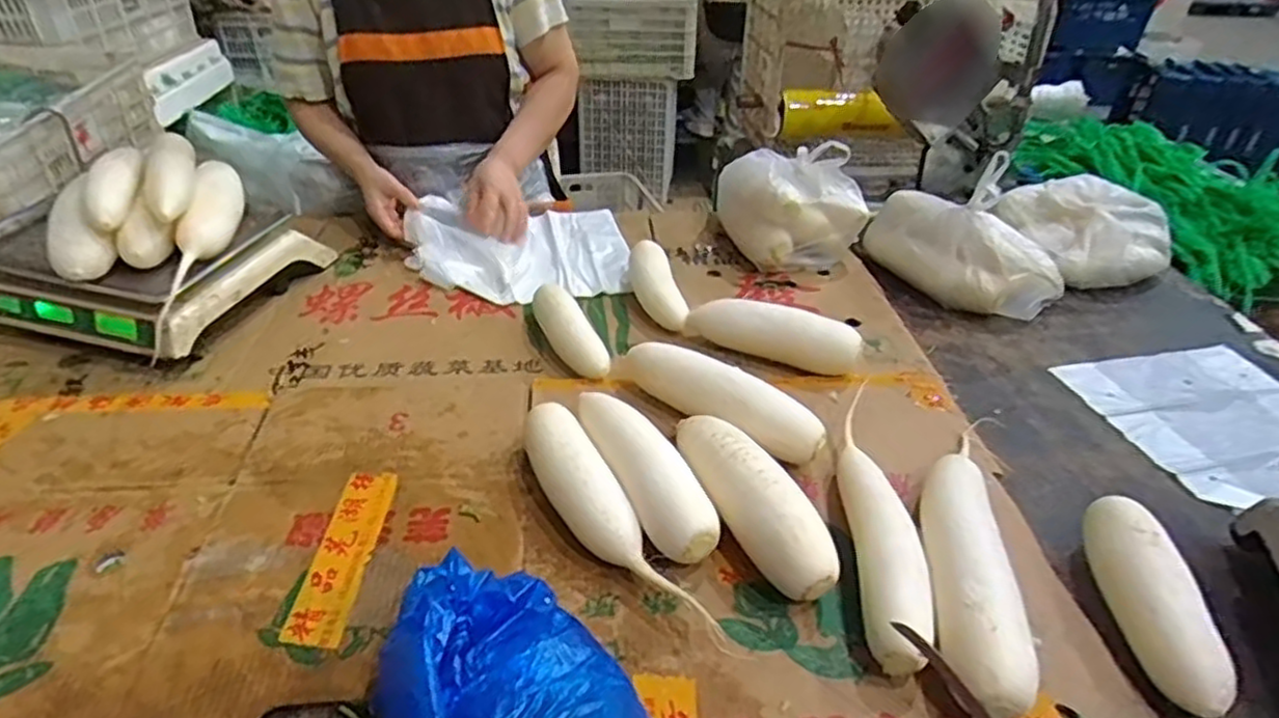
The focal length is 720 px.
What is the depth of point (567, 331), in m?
0.91
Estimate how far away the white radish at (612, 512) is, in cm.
68.0
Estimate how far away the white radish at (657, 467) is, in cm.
72.4
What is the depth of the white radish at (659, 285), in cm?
103.7
